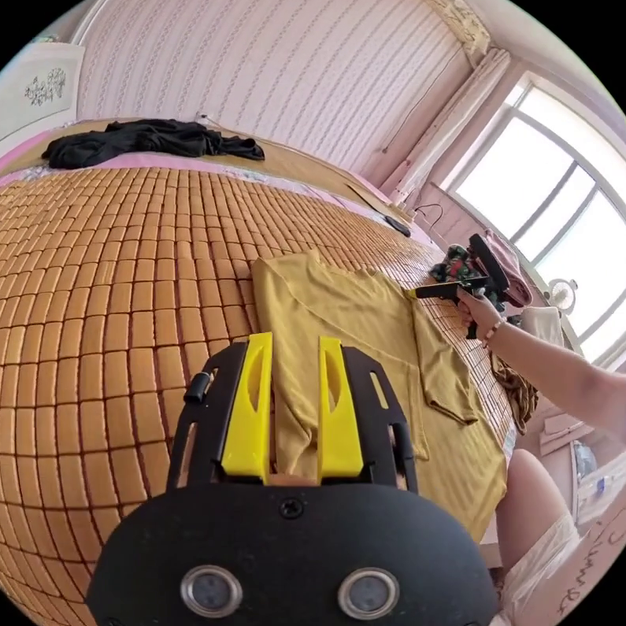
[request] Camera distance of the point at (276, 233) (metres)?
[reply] roughly 0.411 m
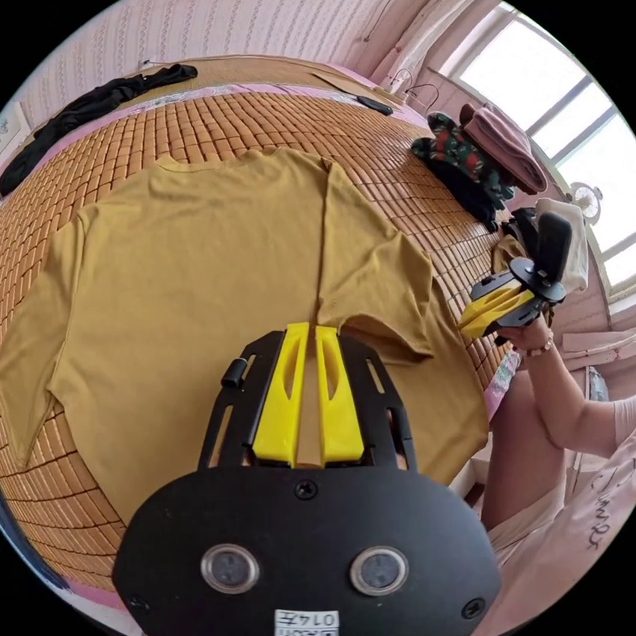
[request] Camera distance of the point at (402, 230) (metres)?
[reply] roughly 0.320 m
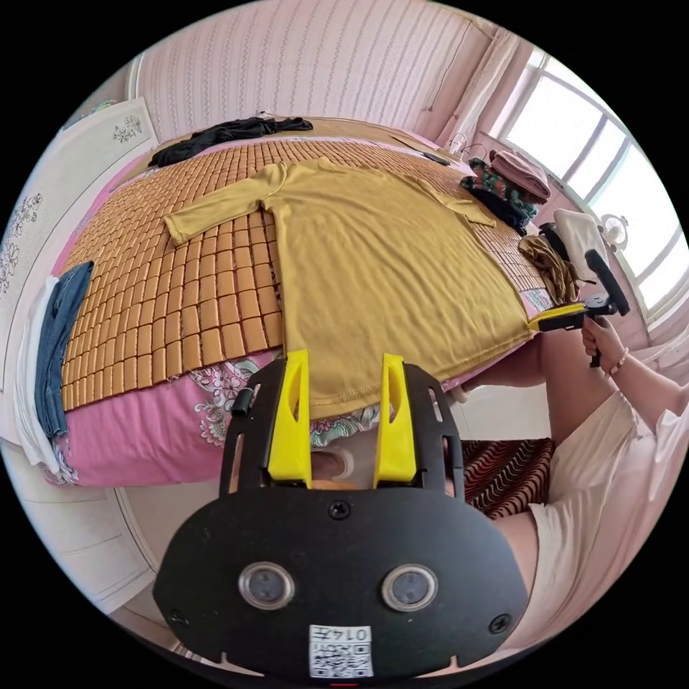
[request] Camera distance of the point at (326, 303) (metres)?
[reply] roughly 0.238 m
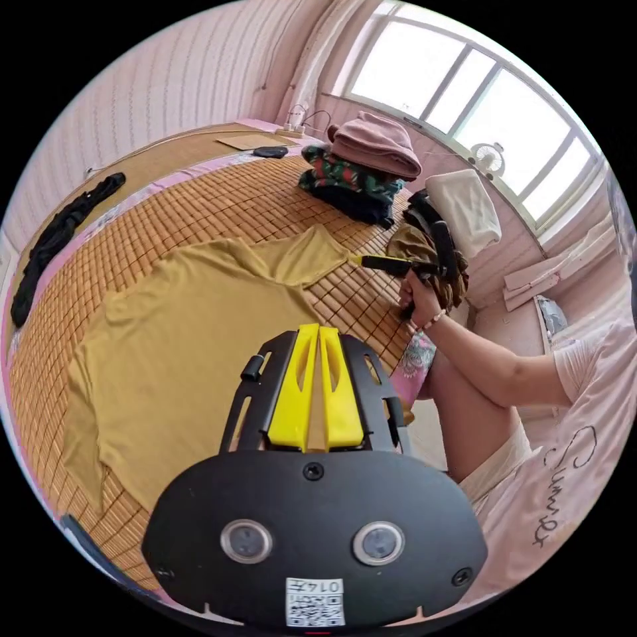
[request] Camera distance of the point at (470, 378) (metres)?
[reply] roughly 0.320 m
